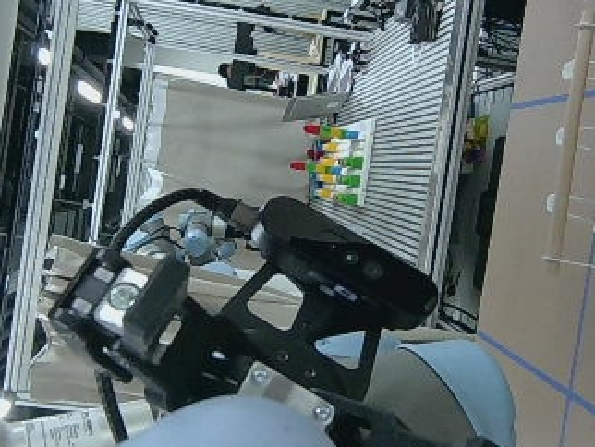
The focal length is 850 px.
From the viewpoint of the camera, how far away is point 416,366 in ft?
1.508

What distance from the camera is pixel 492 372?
0.466 metres

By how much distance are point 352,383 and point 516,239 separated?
1.069 meters

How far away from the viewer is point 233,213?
385 mm

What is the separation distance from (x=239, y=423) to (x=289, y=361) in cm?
18.9

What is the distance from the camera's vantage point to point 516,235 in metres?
1.377

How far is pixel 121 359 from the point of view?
10.81 inches

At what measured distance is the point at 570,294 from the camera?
115.1 cm

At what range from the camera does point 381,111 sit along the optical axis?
280.8 centimetres

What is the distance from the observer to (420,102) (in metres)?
2.303

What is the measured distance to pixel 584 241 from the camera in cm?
112.6

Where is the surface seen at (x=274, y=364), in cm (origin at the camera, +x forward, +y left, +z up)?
(33.9, 0.9, -5.6)

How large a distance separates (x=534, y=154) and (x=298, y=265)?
1.044 meters

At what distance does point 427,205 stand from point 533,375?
0.943 m

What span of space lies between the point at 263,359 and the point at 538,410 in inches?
37.94

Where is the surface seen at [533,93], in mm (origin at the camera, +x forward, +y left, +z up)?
(1383, -386, 213)

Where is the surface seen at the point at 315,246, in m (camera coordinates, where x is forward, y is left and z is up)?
(0.368, -0.008, -0.010)
